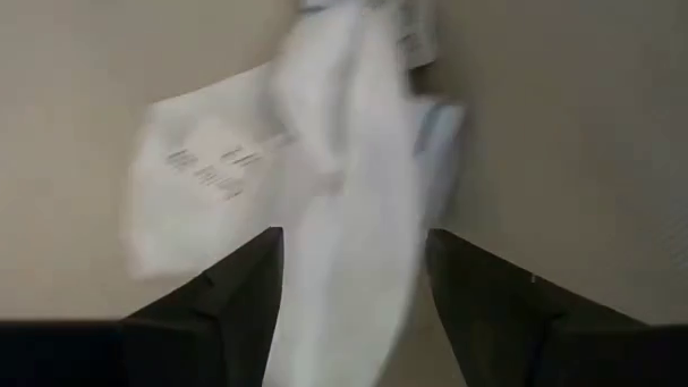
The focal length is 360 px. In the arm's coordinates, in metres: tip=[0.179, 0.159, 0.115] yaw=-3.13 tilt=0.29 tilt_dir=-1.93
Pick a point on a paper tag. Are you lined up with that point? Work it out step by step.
Paper tag: at (215, 156)
Going straight down, the gripper lands at: (319, 190)
Error right in the image ≈ -0.067 m
Error up in the image ≈ 0.024 m
Image right, in the arm's axes = (cos(yaw), sin(yaw)) = (cos(-3.13), sin(-3.13)) = (-1.000, -0.012)
Image up, in the arm's axes = (-sin(yaw), cos(yaw)) = (0.012, -1.000)
Move = error right × image right + error up × image up = -0.067 × (-1.000, -0.012) + 0.024 × (0.012, -1.000) = (0.067, -0.023) m
Goal = tip + move = (0.179, 0.159) + (0.067, -0.023) = (0.246, 0.136) m
Length of the move = √(0.067² + (-0.023)²) = 0.071 m
Lined up (within 0.02 m)? 0.071 ≥ 0.02, so no
